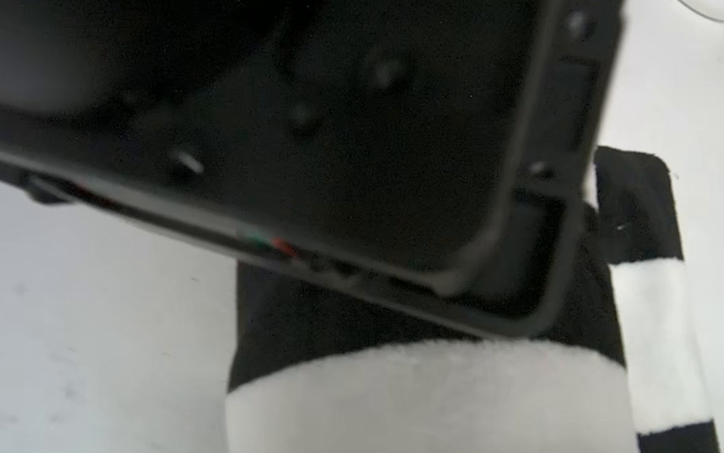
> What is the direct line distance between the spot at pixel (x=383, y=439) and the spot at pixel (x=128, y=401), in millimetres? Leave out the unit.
92
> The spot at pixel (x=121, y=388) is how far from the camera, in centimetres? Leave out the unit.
13.1
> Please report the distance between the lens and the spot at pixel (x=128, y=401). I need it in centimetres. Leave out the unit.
13.0
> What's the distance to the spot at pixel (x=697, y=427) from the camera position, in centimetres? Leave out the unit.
16.1
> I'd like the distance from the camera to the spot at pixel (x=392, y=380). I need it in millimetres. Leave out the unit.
77
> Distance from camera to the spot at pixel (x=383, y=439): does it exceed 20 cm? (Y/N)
N
